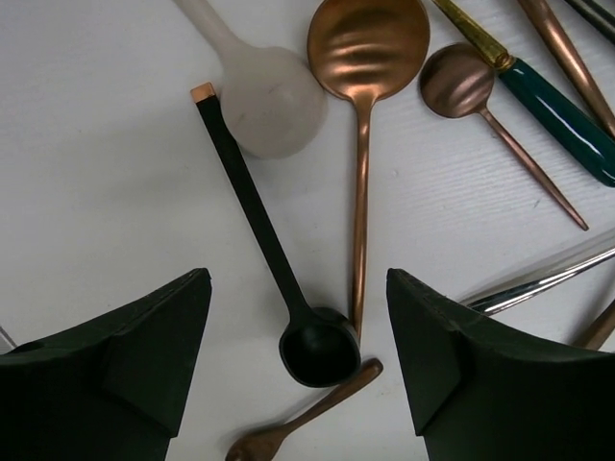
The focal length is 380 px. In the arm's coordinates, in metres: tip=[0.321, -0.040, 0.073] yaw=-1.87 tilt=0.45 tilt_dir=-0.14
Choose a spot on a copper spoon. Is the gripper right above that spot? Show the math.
Copper spoon: at (457, 81)
Spot straight below the gripper: (308, 217)
Error right in the picture ≈ 0.066 m
Error up in the picture ≈ 0.068 m
Picture right, in the arm's axes = (cos(yaw), sin(yaw)) = (cos(-1.87), sin(-1.87)) = (-0.295, -0.956)
Picture up, in the arm's axes = (-sin(yaw), cos(yaw)) = (0.956, -0.295)
Move = error right × picture right + error up × picture up = 0.066 × (-0.295, -0.956) + 0.068 × (0.956, -0.295) = (0.046, -0.083) m
Goal = tip + move = (0.321, -0.040) + (0.046, -0.083) = (0.367, -0.123) m
Distance to move = √(0.046² + (-0.083)²) = 0.095 m
Lined up (within 0.02 m)? 0.095 ≥ 0.02, so no
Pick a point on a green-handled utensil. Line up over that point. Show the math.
Green-handled utensil: at (564, 120)
Spot straight below the gripper: (308, 217)
Error right in the picture ≈ 0.114 m
Error up in the picture ≈ 0.053 m
Picture right, in the arm's axes = (cos(yaw), sin(yaw)) = (cos(-1.87), sin(-1.87)) = (-0.295, -0.956)
Picture up, in the arm's axes = (-sin(yaw), cos(yaw)) = (0.956, -0.295)
Move = error right × picture right + error up × picture up = 0.114 × (-0.295, -0.956) + 0.053 × (0.956, -0.295) = (0.017, -0.125) m
Goal = tip + move = (0.321, -0.040) + (0.017, -0.125) = (0.338, -0.165) m
Distance to move = √(0.017² + (-0.125)²) = 0.126 m
Lined up before moving (within 0.02 m)? 0.126 ≥ 0.02, so no
